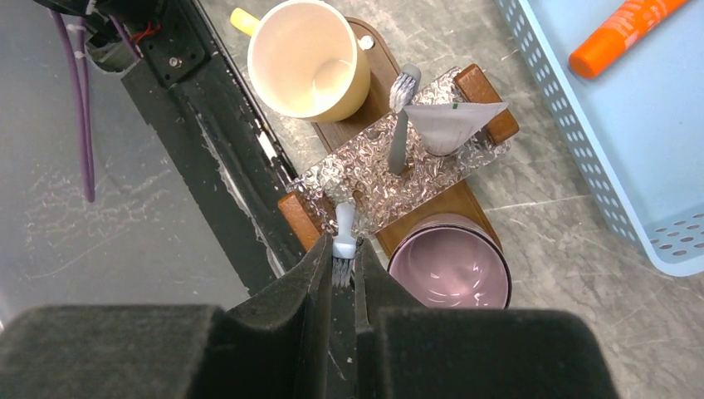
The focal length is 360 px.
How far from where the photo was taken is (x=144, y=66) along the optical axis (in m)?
0.420

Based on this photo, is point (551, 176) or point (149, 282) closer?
point (551, 176)

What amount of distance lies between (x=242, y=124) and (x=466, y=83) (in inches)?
10.02

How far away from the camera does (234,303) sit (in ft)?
1.402

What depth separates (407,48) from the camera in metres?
0.359

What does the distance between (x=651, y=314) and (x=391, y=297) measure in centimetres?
37.6

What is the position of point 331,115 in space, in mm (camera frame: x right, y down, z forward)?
(-20, -62, 275)

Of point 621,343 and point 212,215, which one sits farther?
point 212,215

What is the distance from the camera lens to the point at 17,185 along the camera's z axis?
1.588 ft

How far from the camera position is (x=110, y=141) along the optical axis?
44.4 centimetres

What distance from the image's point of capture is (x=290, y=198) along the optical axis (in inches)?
11.75

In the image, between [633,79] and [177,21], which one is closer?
[633,79]

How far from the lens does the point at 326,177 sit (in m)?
0.302

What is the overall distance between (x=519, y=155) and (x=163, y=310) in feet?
1.184

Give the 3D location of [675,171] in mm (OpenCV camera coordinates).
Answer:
(281, -23, 316)

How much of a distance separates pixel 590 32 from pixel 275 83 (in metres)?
0.282

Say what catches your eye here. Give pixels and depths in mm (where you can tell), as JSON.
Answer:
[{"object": "tray", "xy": [372, 51]}, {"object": "clear holder", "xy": [374, 170]}, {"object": "purple cup", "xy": [449, 266], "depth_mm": 337}]

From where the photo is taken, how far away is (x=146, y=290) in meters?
0.454
